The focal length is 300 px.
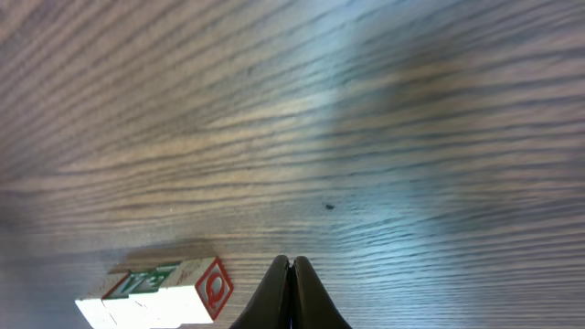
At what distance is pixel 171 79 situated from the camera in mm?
162

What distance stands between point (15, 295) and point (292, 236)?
0.341 meters

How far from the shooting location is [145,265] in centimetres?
23.0

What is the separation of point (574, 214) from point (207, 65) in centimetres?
18.4

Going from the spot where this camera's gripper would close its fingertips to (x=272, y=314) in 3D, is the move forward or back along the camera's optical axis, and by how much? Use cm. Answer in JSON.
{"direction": "back", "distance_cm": 3.5}

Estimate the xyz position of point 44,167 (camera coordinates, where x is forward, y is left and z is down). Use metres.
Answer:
(0.222, 0.186, 0.003)

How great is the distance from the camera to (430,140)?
13.5 centimetres

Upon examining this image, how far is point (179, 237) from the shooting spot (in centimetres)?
20.7

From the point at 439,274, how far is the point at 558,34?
12.0 centimetres

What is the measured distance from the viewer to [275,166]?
0.537 ft

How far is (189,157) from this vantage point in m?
0.178

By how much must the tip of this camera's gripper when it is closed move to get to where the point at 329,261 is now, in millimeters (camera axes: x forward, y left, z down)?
(82, -24, 24)

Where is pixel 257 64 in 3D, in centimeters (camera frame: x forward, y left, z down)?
(14.5, 1.6, -4.8)

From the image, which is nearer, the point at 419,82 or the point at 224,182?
the point at 419,82

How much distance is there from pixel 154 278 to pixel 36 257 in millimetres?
158

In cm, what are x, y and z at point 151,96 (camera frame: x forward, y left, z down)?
(17.0, 8.0, -3.9)

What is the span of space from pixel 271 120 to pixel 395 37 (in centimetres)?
6.8

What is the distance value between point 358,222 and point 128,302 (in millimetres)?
166

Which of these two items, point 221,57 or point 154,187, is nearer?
point 221,57

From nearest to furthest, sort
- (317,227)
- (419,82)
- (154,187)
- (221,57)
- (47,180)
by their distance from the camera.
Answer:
(419,82)
(221,57)
(317,227)
(154,187)
(47,180)

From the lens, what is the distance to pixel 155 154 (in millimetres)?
185

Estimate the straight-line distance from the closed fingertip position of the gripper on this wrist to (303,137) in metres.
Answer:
0.075

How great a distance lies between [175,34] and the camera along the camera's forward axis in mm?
152

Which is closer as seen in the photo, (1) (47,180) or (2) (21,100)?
(2) (21,100)

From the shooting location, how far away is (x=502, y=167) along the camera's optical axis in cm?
13.0

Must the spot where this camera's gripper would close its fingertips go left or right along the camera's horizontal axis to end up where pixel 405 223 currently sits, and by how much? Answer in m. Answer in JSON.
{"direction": "right", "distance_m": 0.060}

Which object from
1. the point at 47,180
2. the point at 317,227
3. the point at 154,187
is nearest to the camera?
the point at 317,227
